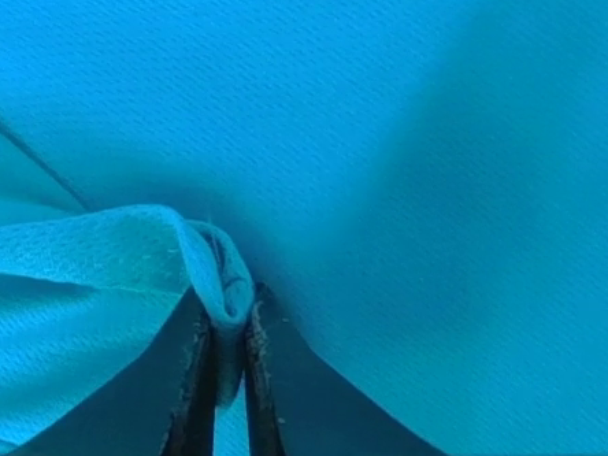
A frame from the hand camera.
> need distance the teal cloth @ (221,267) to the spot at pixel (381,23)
Around 47 millimetres, point to point.
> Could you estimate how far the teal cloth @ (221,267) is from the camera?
Maybe 145 millimetres.
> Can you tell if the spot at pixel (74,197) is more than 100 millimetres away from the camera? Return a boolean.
True
